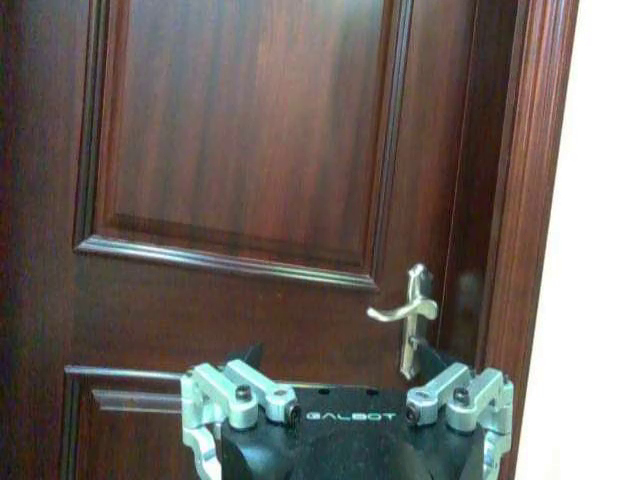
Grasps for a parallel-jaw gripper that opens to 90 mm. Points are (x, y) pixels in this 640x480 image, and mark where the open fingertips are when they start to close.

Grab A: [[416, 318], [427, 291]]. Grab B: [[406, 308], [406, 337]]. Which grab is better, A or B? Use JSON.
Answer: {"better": "A", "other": "finger_hits_object"}

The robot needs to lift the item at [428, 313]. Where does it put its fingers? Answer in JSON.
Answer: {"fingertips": [[394, 321], [395, 292]]}

